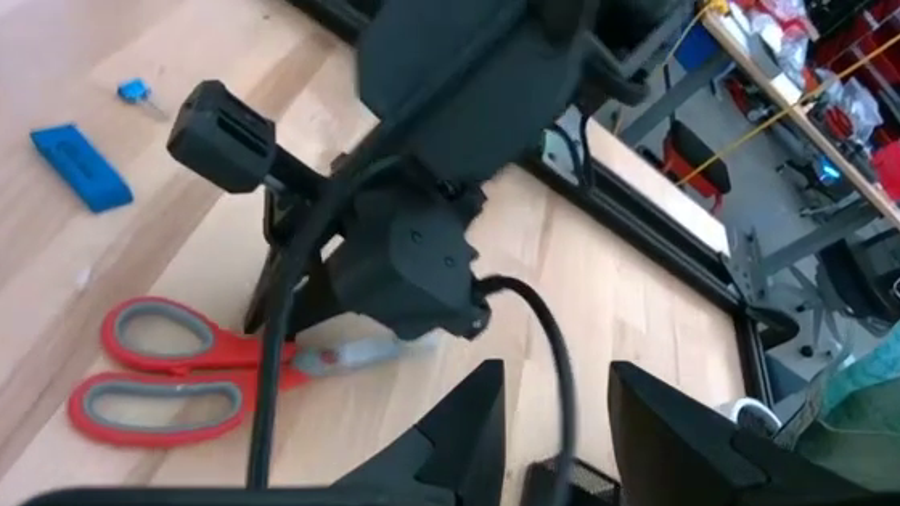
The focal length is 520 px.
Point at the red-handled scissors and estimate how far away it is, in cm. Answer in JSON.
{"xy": [229, 354], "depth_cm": 26.4}
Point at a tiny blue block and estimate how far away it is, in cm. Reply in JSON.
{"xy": [63, 145], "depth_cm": 26.2}
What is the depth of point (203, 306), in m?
0.274
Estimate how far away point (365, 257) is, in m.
0.204
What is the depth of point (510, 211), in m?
0.472
